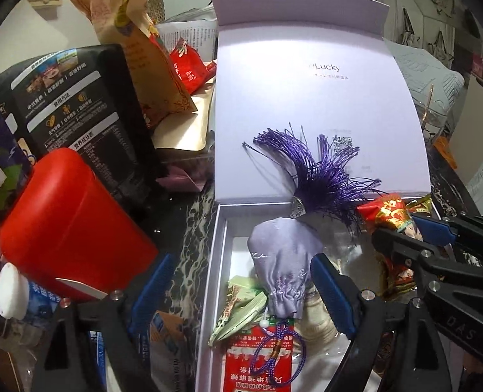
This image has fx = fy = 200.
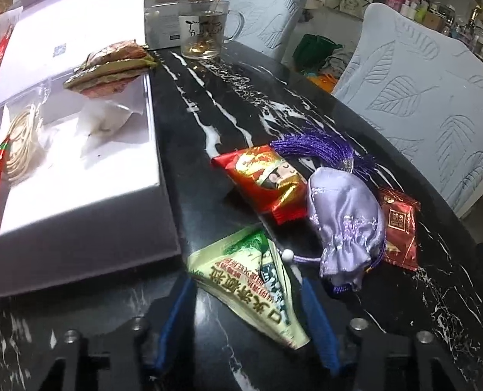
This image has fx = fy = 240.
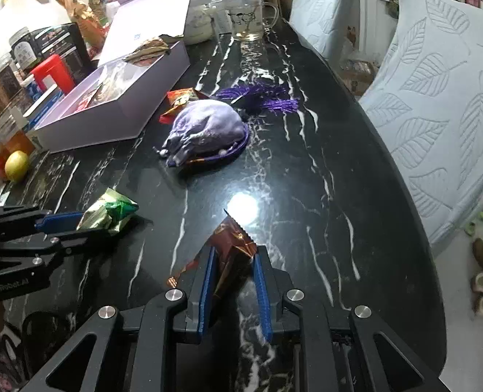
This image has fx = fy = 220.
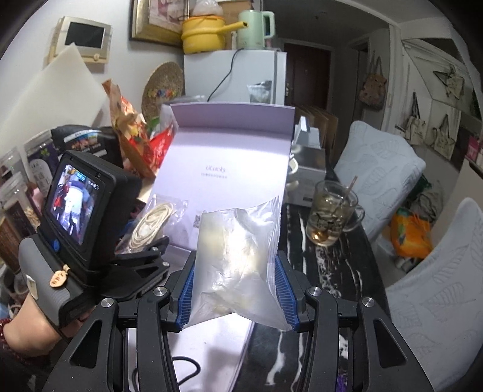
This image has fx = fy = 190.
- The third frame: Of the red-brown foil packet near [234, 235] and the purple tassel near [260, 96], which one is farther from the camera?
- the purple tassel
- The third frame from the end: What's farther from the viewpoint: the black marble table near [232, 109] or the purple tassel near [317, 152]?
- the black marble table
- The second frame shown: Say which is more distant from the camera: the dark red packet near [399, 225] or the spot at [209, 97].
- the spot at [209, 97]
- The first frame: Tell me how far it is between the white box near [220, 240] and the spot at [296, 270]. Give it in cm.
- 6.5 cm
